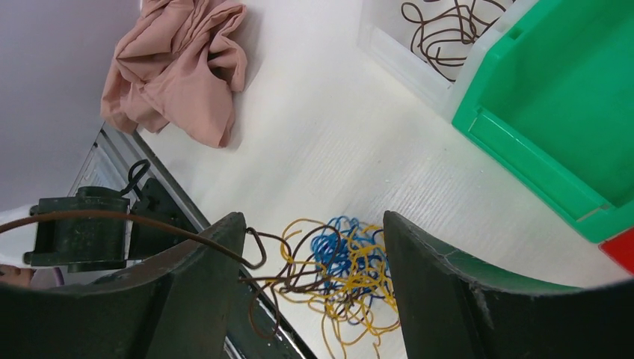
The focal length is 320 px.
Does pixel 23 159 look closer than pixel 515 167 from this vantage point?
No

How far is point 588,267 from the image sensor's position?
217mm

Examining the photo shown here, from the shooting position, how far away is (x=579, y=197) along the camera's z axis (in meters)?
0.192

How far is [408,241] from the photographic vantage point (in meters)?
0.108

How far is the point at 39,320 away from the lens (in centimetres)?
4.4

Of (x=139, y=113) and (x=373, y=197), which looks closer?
(x=373, y=197)

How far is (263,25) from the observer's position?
421 millimetres

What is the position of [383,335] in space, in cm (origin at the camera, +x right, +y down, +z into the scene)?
(5.9, 13.5, 28.0)

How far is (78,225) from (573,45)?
1.485 ft

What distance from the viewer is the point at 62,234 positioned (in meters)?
0.307

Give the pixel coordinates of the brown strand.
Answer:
[149,222]

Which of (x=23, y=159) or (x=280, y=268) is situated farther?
(x=23, y=159)

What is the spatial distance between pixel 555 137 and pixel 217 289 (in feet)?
0.840

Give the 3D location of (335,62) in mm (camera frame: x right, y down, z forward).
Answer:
(22, -129, 352)

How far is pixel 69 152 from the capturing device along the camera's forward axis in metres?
0.597

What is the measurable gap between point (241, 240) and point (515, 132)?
0.189 m

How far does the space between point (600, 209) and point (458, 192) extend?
95mm

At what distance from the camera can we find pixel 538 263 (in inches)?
9.12
